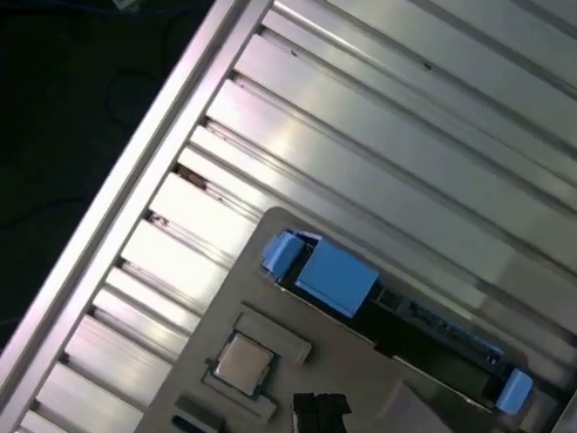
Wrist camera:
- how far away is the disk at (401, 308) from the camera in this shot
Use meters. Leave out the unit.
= 0.182
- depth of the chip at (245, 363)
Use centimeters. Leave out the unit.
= 31.5
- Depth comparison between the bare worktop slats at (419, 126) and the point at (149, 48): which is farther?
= point at (149, 48)
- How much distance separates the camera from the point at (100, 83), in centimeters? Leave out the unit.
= 118.2
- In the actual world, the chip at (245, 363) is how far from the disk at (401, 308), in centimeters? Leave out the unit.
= 16.5
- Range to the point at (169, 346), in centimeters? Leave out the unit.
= 33.2
